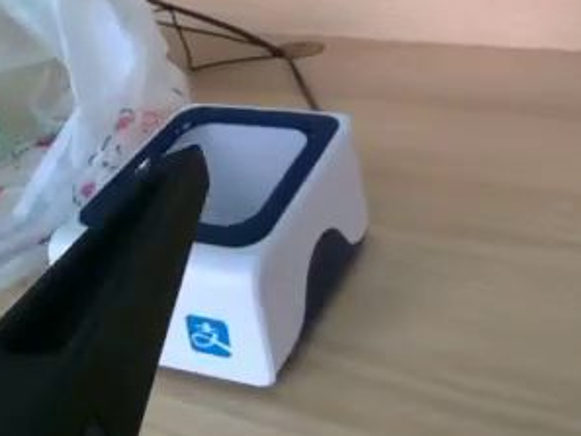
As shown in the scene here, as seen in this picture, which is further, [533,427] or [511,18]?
[511,18]

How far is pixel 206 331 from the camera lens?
0.247 meters

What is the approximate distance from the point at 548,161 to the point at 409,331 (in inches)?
6.14

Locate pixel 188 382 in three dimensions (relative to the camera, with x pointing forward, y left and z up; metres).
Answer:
(0.275, 0.040, -0.067)

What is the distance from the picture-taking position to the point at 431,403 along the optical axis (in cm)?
23.7

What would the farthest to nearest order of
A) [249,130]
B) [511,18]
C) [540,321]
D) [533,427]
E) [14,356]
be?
[511,18] → [249,130] → [540,321] → [533,427] → [14,356]

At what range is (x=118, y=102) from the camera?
40.5 centimetres

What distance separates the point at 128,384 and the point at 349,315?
0.658ft

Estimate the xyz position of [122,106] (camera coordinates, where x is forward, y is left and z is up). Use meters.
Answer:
(0.406, 0.098, 0.068)

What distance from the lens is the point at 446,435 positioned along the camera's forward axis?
0.224m

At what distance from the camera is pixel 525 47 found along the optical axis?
1.654 feet

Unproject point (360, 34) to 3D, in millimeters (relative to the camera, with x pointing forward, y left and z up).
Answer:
(586, -66, 172)

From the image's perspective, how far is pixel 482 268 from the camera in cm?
29.2

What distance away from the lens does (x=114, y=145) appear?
1.276 feet

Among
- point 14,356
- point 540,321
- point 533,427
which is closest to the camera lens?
point 14,356

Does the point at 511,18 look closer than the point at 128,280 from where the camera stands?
No

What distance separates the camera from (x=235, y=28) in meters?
0.610

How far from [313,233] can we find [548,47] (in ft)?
1.108

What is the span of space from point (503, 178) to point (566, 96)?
11.9 cm

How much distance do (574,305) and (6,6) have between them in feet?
1.389

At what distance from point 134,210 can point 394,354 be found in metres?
0.178

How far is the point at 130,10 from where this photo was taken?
44.7 cm

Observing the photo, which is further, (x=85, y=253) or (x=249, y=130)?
(x=249, y=130)
